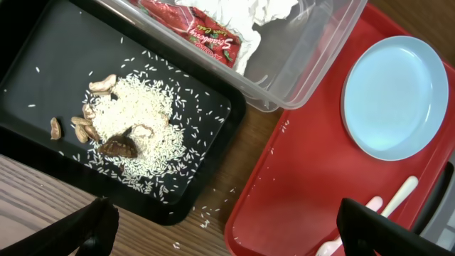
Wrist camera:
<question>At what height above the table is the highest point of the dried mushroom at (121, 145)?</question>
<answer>2.6 cm</answer>
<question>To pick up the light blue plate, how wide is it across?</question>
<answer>18.1 cm</answer>
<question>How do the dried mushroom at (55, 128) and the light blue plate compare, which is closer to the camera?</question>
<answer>the dried mushroom</answer>
